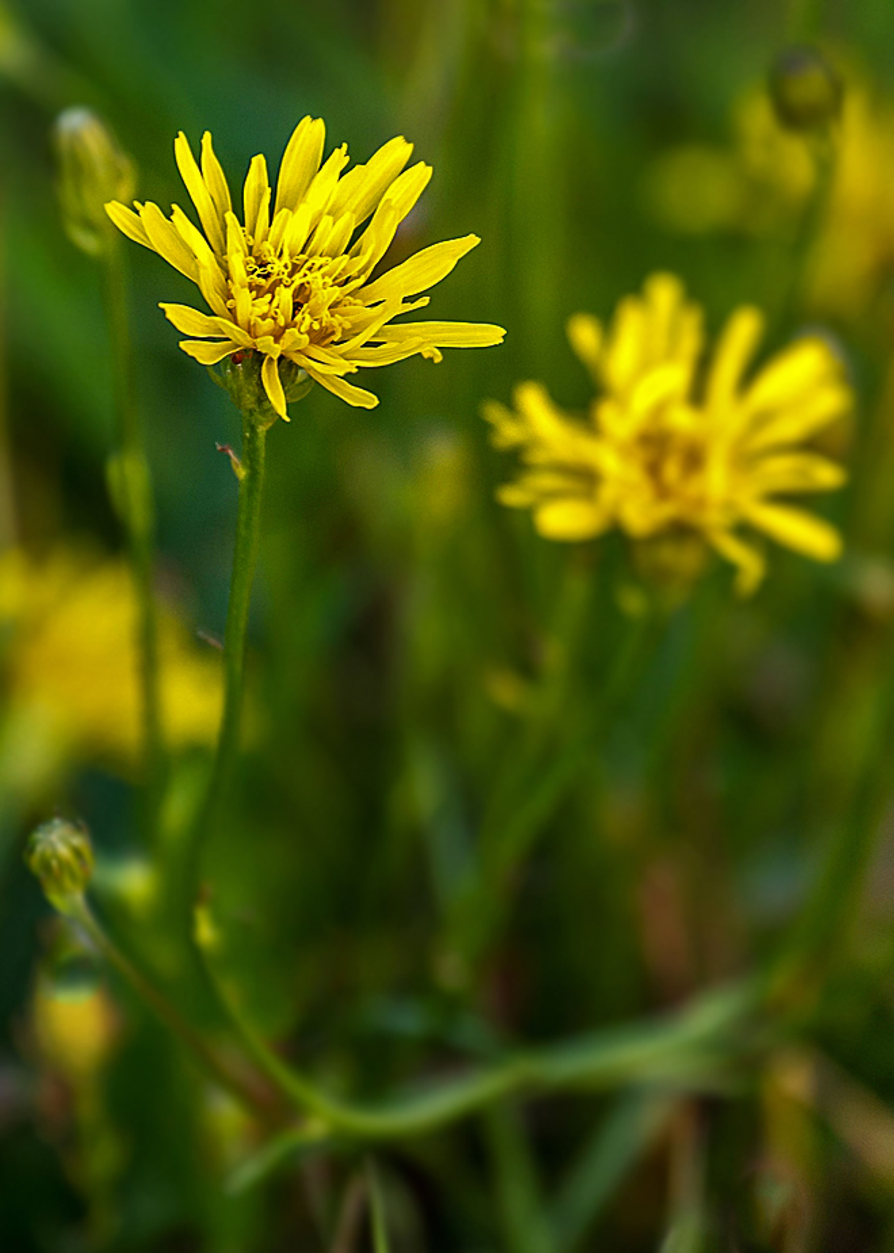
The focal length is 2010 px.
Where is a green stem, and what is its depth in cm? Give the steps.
Location: (136, 522)
Edges: (111, 237), (156, 831)
Size in the image = sqrt((156 - 111)^2 + (831 - 237)^2) = 596 px
Physical size ≈ 4.5 cm
Depth = focal length * physical size / size in the image = 2010 * 4.5 / 596 = 15.2 cm
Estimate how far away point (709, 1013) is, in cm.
18.6
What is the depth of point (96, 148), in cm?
14.8
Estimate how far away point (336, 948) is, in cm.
20.3
